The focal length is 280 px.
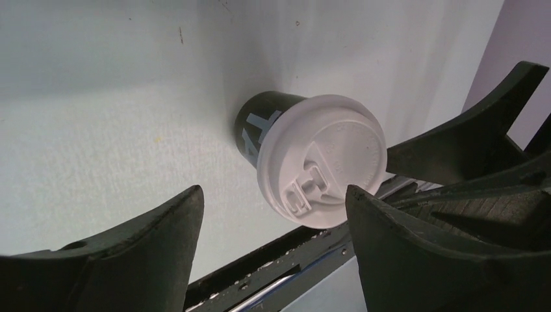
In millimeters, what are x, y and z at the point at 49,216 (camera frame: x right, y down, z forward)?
(-146, 38, 178)

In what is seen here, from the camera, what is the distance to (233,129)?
24.3 cm

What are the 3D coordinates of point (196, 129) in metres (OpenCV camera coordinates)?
(-0.063, -0.022, 0.220)

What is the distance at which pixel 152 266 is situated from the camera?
0.287 feet

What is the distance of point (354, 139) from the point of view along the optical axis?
17.5 centimetres

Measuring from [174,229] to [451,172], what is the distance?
8.22 inches

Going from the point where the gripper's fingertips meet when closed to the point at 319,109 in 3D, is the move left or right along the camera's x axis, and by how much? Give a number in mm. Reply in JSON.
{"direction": "right", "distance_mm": 27}

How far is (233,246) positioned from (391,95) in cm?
29.3

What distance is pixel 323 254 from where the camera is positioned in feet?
1.49

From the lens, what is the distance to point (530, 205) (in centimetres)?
13.4

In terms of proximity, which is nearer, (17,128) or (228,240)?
(17,128)

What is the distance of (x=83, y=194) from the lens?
0.19m

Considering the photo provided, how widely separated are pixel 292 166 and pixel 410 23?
303 millimetres

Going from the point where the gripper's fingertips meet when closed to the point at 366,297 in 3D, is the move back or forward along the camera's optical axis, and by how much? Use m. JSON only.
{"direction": "back", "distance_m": 0.033}

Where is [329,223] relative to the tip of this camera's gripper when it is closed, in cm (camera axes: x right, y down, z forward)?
(3.7, 2.7, 3.8)

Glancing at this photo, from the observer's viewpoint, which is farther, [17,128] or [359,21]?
[359,21]

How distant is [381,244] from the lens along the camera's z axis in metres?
0.10

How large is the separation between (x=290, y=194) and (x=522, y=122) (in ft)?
2.26

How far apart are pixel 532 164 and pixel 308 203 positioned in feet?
0.37

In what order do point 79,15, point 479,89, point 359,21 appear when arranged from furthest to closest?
point 479,89
point 359,21
point 79,15

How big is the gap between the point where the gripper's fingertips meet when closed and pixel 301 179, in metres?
0.03

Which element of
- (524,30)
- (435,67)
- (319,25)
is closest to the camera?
(319,25)

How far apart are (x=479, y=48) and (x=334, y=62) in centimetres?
42.7

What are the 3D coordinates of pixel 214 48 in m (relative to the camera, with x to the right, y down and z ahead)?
(-0.046, -0.079, 0.203)

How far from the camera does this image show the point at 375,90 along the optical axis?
0.36m

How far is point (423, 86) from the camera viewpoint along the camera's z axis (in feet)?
1.46

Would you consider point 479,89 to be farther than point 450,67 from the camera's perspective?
Yes
